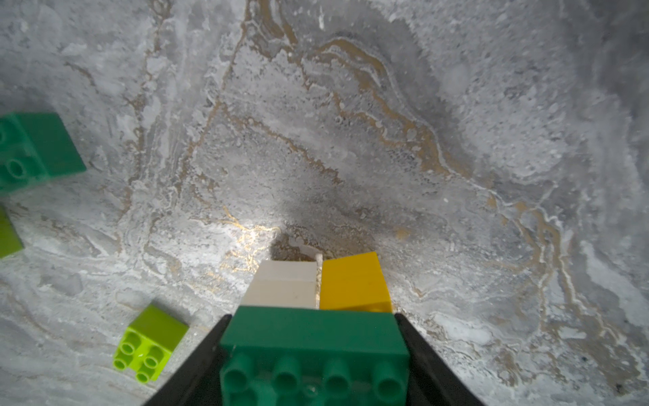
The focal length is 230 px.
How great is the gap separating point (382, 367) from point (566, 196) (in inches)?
4.97

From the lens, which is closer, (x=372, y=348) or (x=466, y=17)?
(x=372, y=348)

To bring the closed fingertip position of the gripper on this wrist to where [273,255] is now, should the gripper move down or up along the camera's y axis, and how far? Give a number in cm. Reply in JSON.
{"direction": "up", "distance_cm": 1.8}

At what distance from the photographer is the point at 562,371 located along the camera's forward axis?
14.5cm

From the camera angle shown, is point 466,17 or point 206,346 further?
point 466,17

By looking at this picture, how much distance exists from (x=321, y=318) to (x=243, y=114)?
0.096m

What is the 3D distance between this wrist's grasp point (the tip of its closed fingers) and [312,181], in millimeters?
66

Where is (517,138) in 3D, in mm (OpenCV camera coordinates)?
(98, -27, 109)

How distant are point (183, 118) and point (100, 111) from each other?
4.6 cm

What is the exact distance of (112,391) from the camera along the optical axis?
186 millimetres

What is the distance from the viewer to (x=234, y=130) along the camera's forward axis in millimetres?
120

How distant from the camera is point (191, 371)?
0.215 ft

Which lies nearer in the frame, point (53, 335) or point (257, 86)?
point (257, 86)

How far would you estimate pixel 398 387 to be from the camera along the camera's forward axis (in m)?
0.070

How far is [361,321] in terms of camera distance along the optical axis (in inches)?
3.15

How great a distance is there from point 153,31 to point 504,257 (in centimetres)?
21.3

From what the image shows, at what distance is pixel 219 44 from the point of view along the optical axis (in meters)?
0.109

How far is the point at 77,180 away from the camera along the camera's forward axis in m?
0.135

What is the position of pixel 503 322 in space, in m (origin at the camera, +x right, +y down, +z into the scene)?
(0.116, 0.071, 0.139)

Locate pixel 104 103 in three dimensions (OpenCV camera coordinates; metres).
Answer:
(-0.113, -0.048, 0.122)

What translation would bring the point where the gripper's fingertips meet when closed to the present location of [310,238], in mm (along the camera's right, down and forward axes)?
(-3, -29, 39)

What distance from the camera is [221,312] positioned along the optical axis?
0.155 metres

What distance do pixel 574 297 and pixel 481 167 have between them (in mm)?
95

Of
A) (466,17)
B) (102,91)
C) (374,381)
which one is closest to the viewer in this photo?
(374,381)

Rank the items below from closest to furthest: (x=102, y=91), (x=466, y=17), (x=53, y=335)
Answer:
1. (x=466, y=17)
2. (x=102, y=91)
3. (x=53, y=335)

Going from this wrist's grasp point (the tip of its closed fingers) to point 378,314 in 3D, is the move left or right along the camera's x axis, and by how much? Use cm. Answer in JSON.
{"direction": "right", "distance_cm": 2.3}

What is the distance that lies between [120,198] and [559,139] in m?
0.237
